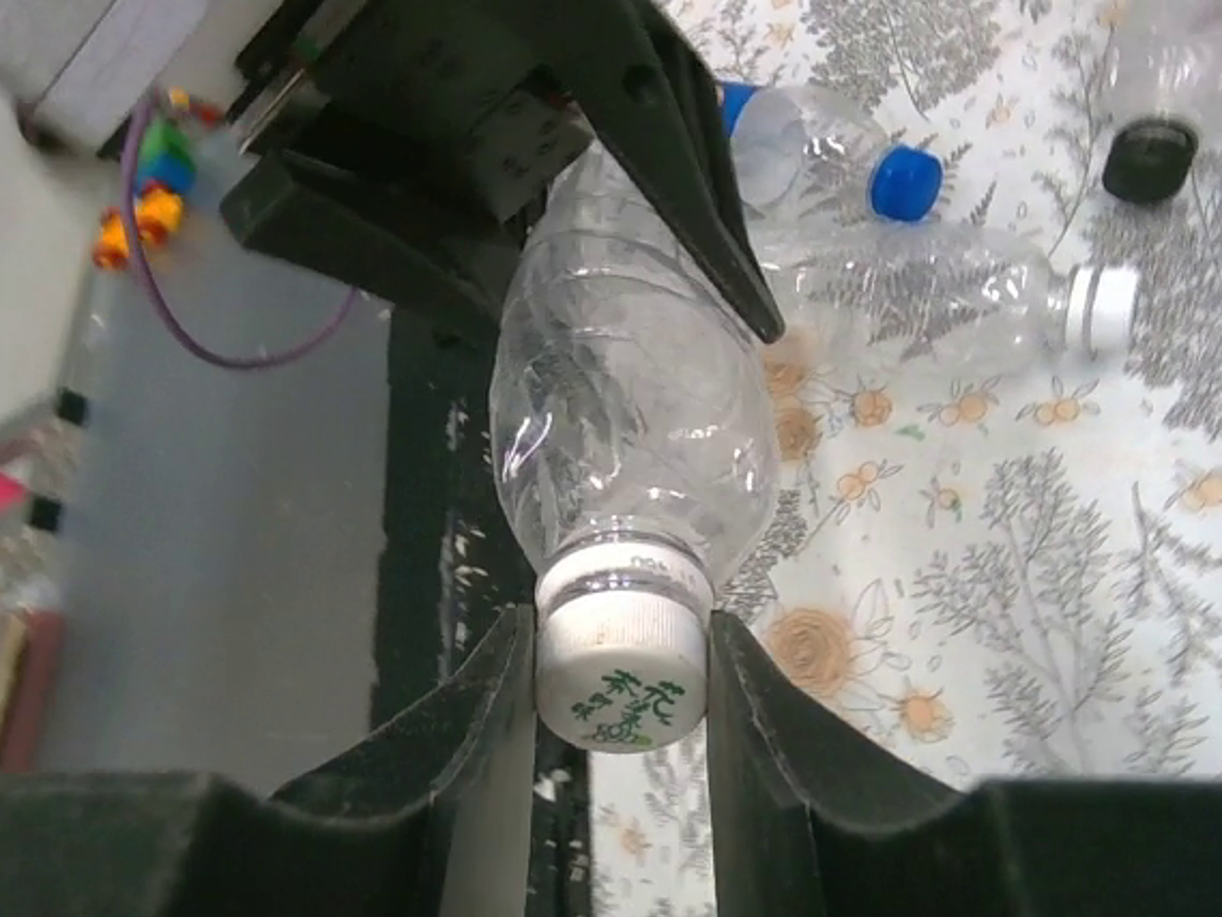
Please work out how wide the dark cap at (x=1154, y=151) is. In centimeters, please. 2.9
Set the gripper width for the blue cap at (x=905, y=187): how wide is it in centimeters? 3.1
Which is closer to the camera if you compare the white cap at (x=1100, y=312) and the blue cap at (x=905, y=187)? white cap
